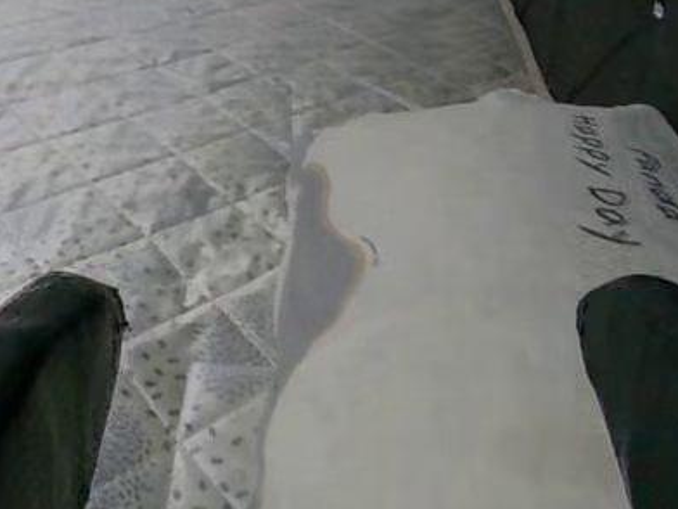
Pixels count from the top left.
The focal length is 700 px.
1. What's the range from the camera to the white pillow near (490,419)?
12.3 inches.
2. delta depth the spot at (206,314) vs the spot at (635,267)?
Around 7.2 inches, I think.
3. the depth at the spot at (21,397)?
The depth is 2.6 inches.
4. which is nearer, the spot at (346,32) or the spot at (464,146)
The spot at (464,146) is nearer the lens.
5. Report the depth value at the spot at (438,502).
Its depth is about 11.4 inches.
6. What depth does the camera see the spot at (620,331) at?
It's roughly 3.8 inches from the lens.
